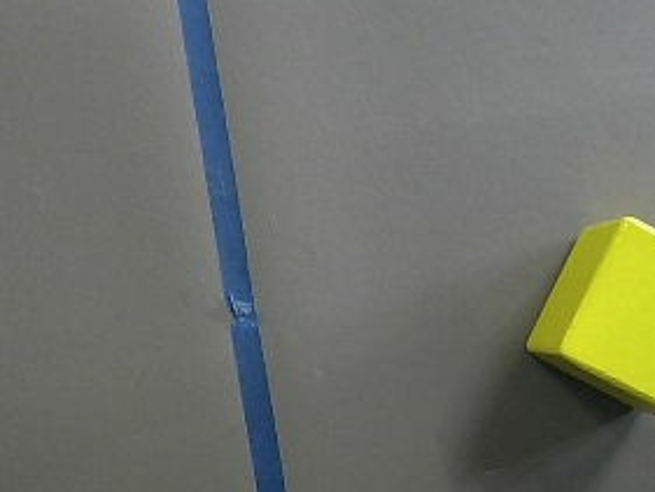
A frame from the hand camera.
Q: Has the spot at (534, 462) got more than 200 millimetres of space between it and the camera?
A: Yes
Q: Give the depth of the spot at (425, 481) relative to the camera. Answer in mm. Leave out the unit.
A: 373
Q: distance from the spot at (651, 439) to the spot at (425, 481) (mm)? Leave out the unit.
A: 82
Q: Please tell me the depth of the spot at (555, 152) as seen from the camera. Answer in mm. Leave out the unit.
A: 383
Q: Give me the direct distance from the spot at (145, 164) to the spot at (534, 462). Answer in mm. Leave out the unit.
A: 170
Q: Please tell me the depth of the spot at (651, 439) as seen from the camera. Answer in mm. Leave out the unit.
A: 377
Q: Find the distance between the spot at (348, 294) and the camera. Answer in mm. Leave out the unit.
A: 377
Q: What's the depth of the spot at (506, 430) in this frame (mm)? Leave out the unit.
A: 375
